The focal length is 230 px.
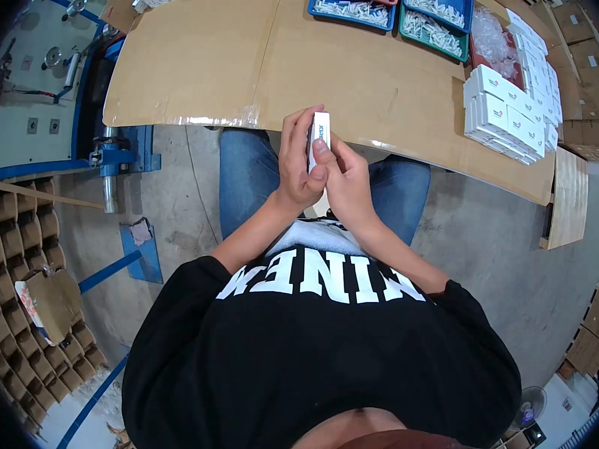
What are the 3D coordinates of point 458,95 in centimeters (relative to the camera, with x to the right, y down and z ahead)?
(47.0, -38.1, 47.6)

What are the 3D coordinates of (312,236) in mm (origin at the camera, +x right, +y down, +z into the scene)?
(19, 18, 338)

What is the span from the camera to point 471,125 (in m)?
0.447

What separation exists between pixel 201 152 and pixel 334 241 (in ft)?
3.947

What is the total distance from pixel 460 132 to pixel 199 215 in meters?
1.365

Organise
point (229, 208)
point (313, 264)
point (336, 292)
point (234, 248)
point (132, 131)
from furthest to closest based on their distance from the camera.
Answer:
1. point (132, 131)
2. point (229, 208)
3. point (234, 248)
4. point (313, 264)
5. point (336, 292)

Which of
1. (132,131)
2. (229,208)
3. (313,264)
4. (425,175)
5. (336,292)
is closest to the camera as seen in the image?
(336,292)

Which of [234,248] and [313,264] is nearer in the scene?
[313,264]

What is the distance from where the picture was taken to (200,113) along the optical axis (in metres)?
0.521

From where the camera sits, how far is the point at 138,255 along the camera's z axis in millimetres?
1382

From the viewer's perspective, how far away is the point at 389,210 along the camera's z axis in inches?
21.33

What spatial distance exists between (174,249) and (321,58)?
1392 millimetres

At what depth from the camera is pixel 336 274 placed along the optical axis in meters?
0.280

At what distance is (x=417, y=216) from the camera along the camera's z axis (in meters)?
0.563

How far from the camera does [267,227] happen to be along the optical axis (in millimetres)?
357

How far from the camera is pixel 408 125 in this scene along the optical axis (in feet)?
1.680

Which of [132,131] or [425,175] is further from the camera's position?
[132,131]

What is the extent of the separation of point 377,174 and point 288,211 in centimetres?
43.9

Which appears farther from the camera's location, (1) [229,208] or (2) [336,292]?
(1) [229,208]

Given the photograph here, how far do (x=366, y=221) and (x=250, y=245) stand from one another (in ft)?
0.598

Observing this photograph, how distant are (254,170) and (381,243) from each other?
362 millimetres

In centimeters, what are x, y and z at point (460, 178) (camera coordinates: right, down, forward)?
(103.9, -29.2, 119.6)

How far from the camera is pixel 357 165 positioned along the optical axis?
28.4 centimetres
